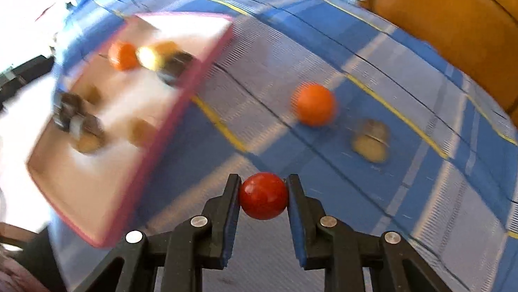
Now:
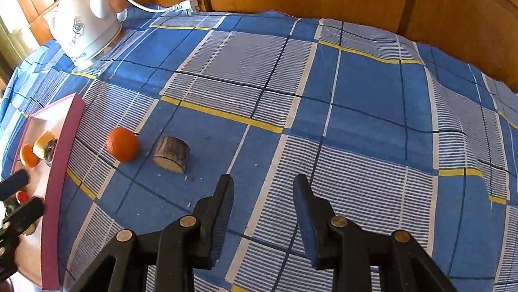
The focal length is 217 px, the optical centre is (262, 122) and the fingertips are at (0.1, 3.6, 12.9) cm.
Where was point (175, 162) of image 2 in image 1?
[386, 151]
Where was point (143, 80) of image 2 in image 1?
[319, 44]
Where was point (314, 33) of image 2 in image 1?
[462, 84]
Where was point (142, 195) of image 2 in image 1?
[322, 169]
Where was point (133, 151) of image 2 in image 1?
[327, 117]
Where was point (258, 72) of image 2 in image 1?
[430, 97]
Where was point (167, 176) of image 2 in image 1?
[355, 159]
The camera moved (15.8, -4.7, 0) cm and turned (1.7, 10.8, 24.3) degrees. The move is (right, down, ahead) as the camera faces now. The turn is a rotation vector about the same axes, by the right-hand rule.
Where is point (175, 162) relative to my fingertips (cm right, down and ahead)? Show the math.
Same point in image 1: (386, 151)
Lens distortion: too large to triangulate
Estimated depth ≈ 18.4 cm
Right of the camera ≈ -8.0 cm
Down from the camera ≈ 3.7 cm
From the fingertips = (right, down, depth) − fingertips = (-8.0, 3.7, 18.4) − (0.1, 3.6, 12.9) = (-8.1, 0.1, 5.5) cm
Between the fingers? no
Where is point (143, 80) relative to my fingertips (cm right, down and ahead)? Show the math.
Same point in image 1: (319, 44)
Lens distortion: too large to triangulate
Estimated depth ≈ 28.6 cm
Right of the camera ≈ -17.8 cm
Down from the camera ≈ -6.3 cm
From the fingertips = (right, down, depth) − fingertips = (-17.8, -6.3, 28.6) − (0.1, 3.6, 12.9) = (-17.9, -9.9, 15.7) cm
Between the fingers? no
